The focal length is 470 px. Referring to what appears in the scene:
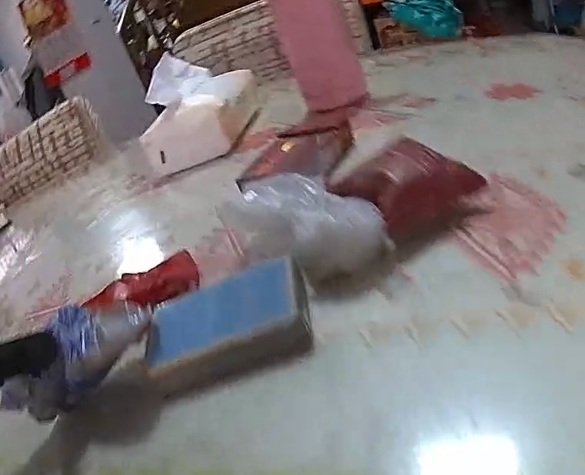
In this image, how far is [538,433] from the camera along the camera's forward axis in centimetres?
13.5

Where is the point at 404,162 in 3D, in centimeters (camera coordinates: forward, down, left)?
(24.9, -4.2, -5.8)

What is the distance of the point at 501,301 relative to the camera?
0.191 meters

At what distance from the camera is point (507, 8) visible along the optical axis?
3.800 m

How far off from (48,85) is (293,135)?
3.027 meters

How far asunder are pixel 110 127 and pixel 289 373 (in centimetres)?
302.0

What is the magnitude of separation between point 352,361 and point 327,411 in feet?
0.086

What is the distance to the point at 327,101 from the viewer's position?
47.1 centimetres

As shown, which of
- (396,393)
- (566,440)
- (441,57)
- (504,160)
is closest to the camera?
(566,440)

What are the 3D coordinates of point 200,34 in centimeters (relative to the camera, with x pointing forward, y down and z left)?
(96.8, -45.6, 21.6)

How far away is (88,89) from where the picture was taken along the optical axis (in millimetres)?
2724

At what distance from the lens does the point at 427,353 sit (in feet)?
0.600

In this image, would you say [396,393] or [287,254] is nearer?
[396,393]

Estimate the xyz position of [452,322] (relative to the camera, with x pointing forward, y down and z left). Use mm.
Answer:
(192, 35, -68)

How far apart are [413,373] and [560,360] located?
0.195 ft

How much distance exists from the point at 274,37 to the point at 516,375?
2.985 ft

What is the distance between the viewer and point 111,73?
9.187 ft

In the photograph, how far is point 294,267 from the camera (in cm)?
23.9

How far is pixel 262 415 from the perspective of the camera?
0.625ft

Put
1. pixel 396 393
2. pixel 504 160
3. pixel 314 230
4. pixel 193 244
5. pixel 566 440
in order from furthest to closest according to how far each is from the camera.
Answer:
1. pixel 193 244
2. pixel 504 160
3. pixel 314 230
4. pixel 396 393
5. pixel 566 440

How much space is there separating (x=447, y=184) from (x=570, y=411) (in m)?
0.136

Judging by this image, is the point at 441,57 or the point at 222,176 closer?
the point at 222,176

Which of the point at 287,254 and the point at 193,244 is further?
the point at 193,244
